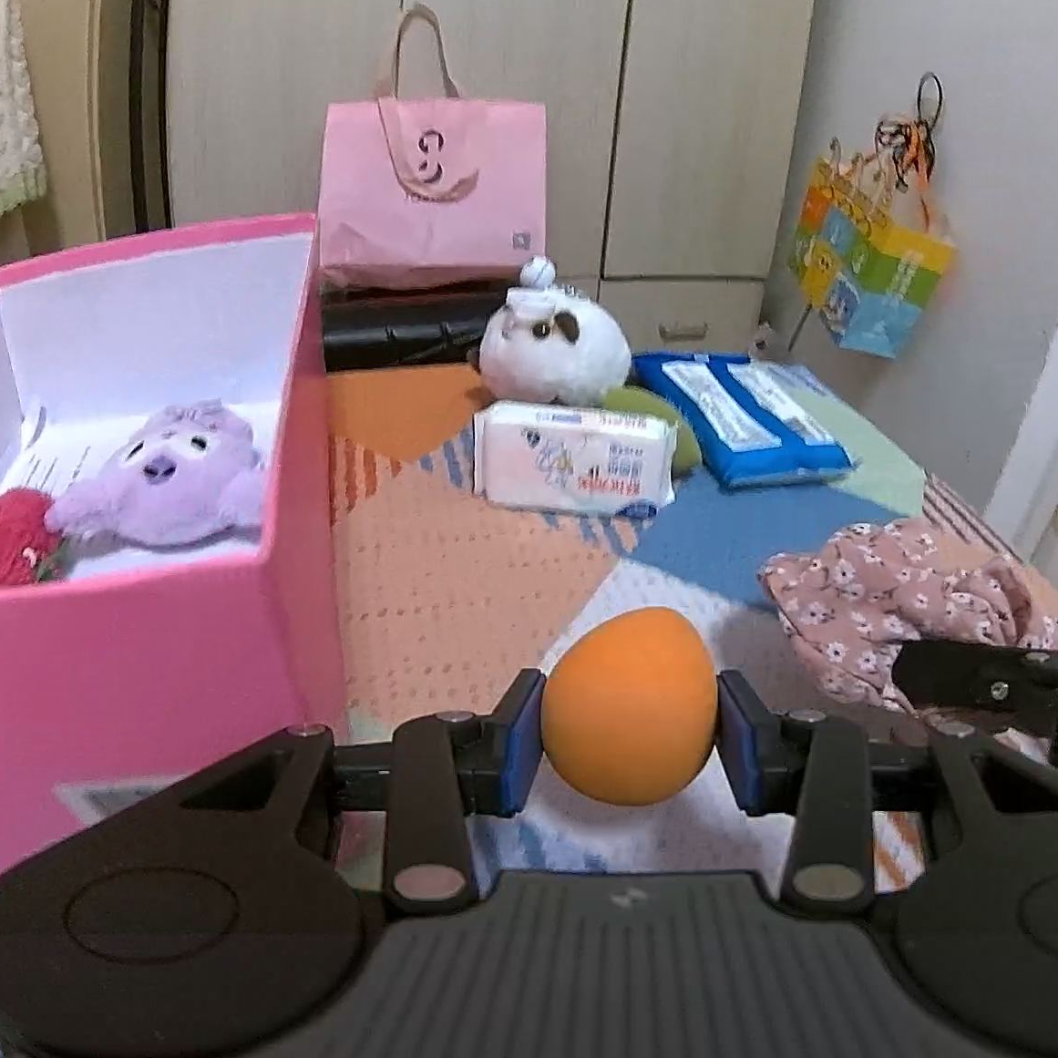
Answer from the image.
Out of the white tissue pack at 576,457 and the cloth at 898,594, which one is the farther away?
The white tissue pack sits farther back.
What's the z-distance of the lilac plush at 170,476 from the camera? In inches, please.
About 9 inches from the camera.
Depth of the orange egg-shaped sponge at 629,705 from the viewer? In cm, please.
13 centimetres from the camera.
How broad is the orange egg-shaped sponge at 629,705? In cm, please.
The orange egg-shaped sponge at 629,705: about 4 centimetres.
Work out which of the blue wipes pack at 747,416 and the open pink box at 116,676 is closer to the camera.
The open pink box.
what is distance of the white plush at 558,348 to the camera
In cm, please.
It's roughly 32 centimetres from the lens.
